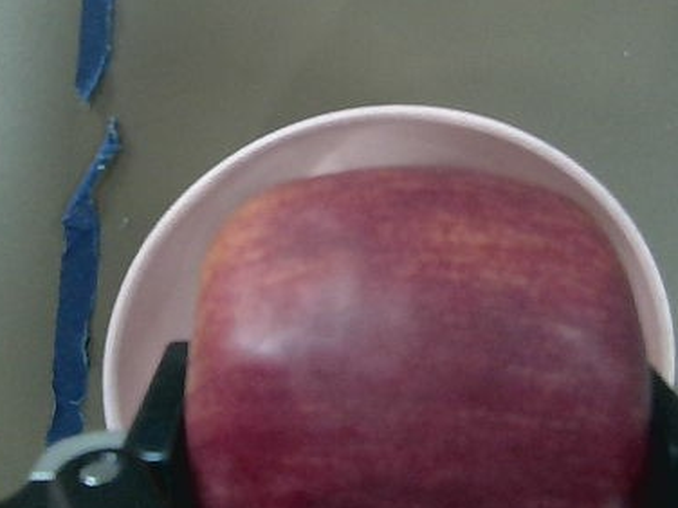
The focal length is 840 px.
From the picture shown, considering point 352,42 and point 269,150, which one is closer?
point 269,150

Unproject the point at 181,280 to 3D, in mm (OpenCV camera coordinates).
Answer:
(-32, 5, 174)

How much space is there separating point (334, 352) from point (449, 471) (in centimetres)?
2.3

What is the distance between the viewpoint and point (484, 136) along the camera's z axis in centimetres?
16.7

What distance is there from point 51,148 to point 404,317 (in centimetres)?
12.8

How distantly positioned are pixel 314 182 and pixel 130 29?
0.088 metres

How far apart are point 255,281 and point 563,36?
0.120 m

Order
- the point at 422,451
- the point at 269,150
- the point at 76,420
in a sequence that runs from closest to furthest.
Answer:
the point at 422,451 < the point at 269,150 < the point at 76,420

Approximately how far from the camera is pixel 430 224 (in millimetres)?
139

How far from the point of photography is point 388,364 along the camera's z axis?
0.125 m

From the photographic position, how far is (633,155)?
22.3cm

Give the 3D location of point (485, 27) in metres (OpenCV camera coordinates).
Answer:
(0.038, -0.058, 0.212)

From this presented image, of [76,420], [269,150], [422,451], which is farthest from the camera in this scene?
[76,420]

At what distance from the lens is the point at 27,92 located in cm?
21.2

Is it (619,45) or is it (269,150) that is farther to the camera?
(619,45)

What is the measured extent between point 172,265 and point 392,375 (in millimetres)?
64

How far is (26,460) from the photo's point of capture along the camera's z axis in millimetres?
243

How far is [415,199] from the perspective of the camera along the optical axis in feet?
0.469

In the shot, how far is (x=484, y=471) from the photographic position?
0.397 ft

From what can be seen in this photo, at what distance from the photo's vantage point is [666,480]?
116 millimetres

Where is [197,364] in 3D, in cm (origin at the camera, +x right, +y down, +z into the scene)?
(-2.3, 1.8, 13.7)

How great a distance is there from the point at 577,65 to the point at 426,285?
4.38 inches

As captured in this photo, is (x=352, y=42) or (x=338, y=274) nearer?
(x=338, y=274)
